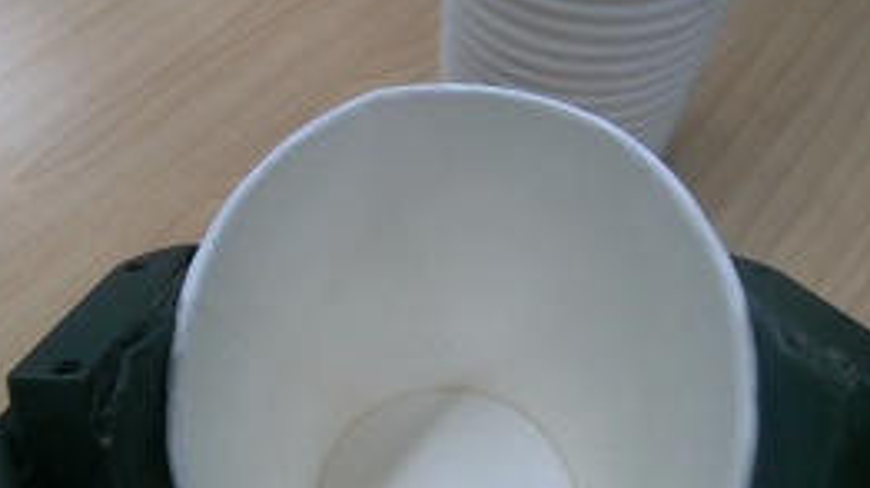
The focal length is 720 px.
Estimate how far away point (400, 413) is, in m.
0.15
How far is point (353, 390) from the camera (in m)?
0.14
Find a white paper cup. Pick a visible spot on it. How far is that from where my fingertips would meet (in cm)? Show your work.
Where the fingertips would meet: pixel (459, 318), depth ≈ 11.2 cm
White paper cup: pixel (466, 396), depth ≈ 15.2 cm
Forward = object depth − fingertip depth = 15.2 − 11.2 = 4.0 cm
Right of the fingertips ≈ 0.5 cm
Down from the fingertips ≈ 1.7 cm
Total distance = √(forward² + right² + down²) = √(4.0² + 0.5² + 1.7²) = 4.4 cm
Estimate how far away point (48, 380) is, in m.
0.07
